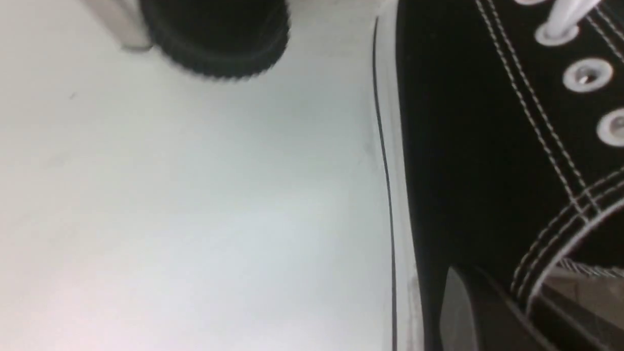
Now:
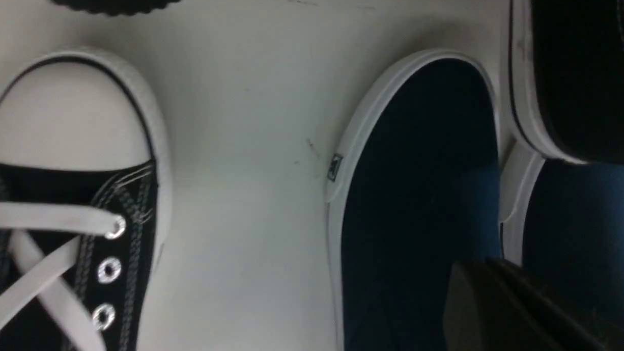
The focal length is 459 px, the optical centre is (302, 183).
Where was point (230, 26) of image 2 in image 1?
[289, 80]
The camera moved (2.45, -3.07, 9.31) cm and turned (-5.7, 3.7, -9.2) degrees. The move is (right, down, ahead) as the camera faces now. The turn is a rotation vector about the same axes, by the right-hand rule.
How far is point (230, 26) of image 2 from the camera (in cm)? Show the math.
In image 1: (289, 80)
Lens distortion: small
With the camera's turn undone = (289, 80) rotated by (5.7, -3.7, 9.2) degrees = (279, 27)
Parallax in x = 279 - 230 = 49 px
Pixels from centre = 279 - 302 = -23 px
Depth = (focal length · move right - pixels from centre · move ahead) / parallax = (459 · 2.45 - (-23) · 9.31) / 49 = (1124.55 - (-214.13)) / 49 = 1338.68 / 49 = 27.3 cm
